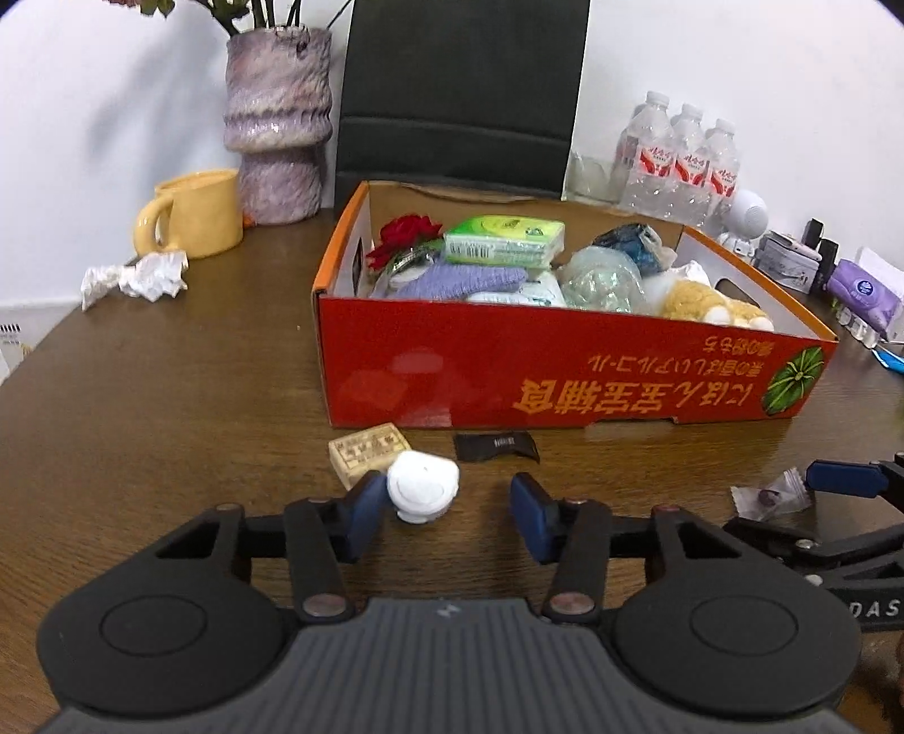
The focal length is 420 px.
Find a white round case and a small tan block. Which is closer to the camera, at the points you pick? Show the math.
White round case: pixel (423, 486), depth ~ 15.0 cm
Small tan block: pixel (368, 452), depth ~ 17.3 cm
Comparison: 15.0 < 17.3
Answer: white round case
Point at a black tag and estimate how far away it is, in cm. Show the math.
Position in the image: (496, 446)
Edges: (453, 446), (536, 446)
Size in the image = 536 - 453 = 83 px
Actual size ~ 3.9 cm
Distance = focal length * actual size / size in the image = 420 * 3.9 / 83 = 19.7 cm
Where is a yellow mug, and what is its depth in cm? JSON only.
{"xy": [195, 212], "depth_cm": 33.2}
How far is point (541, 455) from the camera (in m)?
0.197
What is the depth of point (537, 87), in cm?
36.5
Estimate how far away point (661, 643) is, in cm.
4.6
